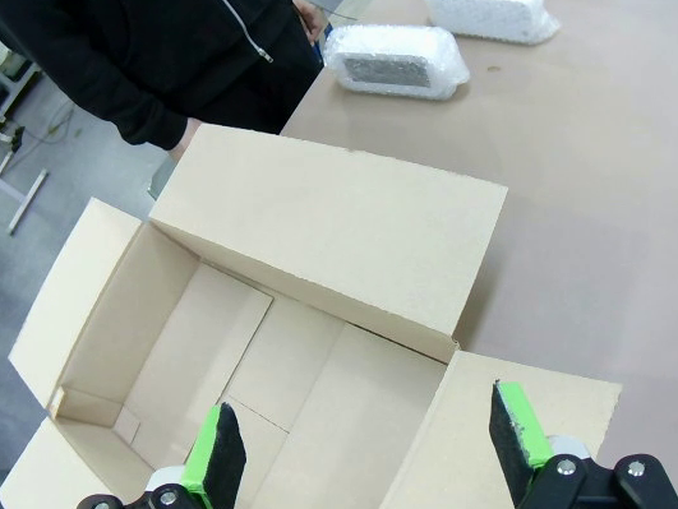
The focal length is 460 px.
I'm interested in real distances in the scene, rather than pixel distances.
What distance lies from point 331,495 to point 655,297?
35.1cm

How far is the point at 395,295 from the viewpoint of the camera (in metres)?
0.332

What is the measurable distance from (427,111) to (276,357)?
334 millimetres

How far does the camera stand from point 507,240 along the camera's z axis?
43.2 cm

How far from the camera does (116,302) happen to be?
47.1cm

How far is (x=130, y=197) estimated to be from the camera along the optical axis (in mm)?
2116

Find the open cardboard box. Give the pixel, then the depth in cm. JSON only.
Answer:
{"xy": [257, 345], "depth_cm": 47.6}

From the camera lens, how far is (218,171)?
1.481 ft

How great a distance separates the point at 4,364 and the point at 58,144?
1.505 metres

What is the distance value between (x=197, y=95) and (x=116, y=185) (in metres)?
1.750

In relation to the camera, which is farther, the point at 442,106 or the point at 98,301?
the point at 442,106

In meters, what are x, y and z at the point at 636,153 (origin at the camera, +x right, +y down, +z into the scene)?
(0.318, -0.112, 0.416)

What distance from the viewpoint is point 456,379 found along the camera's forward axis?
0.294m

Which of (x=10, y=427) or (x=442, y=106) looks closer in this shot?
(x=442, y=106)

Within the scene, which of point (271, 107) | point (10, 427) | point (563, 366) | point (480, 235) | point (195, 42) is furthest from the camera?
point (10, 427)

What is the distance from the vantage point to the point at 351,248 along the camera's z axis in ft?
1.180

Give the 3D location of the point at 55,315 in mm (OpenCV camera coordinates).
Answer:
(-333, 69, 469)

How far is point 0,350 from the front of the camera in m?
2.059
